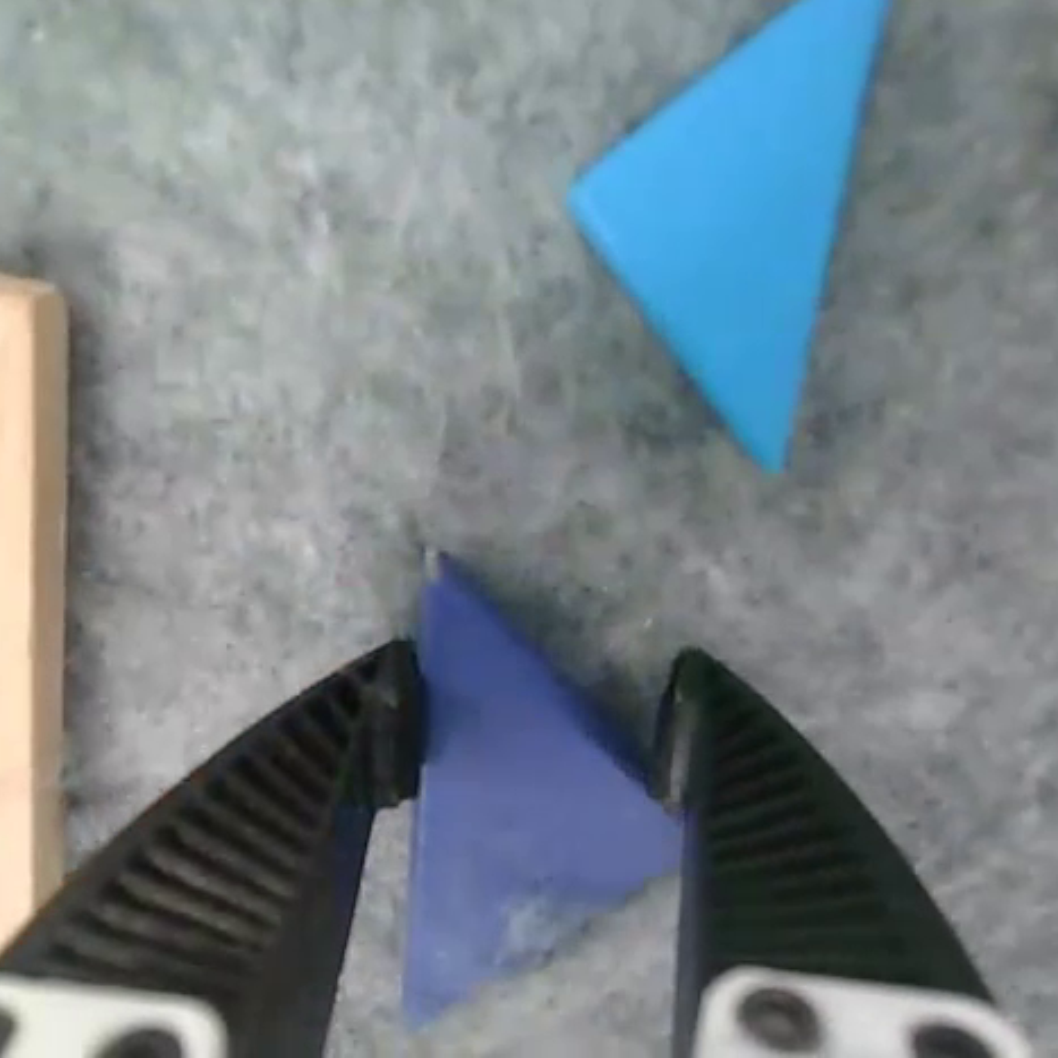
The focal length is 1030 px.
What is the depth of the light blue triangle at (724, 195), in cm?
9.3
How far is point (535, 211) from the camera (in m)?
0.100
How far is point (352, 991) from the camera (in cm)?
14.0
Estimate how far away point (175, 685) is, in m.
0.122
